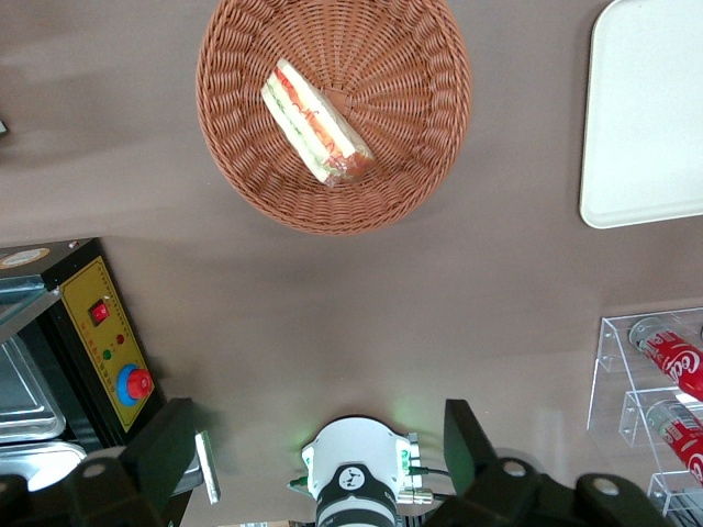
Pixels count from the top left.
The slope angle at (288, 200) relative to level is 59 degrees.
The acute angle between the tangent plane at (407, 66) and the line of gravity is 83 degrees.
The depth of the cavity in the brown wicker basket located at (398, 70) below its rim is 0.044 meters.
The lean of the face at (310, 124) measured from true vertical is 49 degrees.
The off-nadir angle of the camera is 25 degrees.
